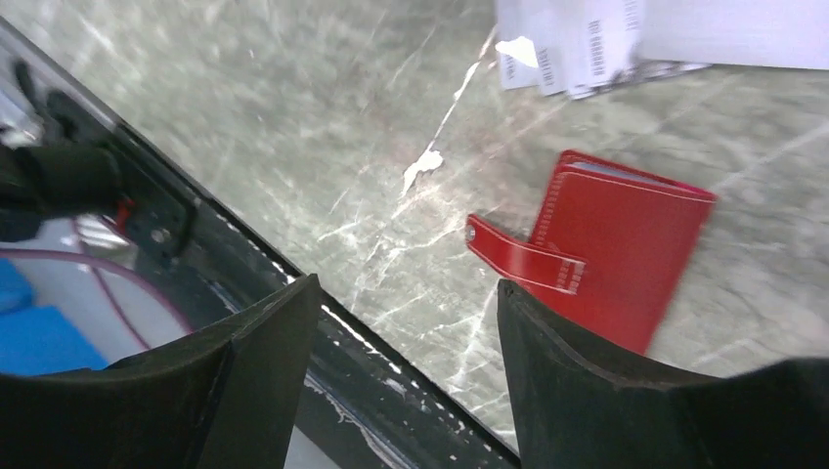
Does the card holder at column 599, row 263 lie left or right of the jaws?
right

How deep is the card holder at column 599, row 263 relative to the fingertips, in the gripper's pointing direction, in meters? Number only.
0.041

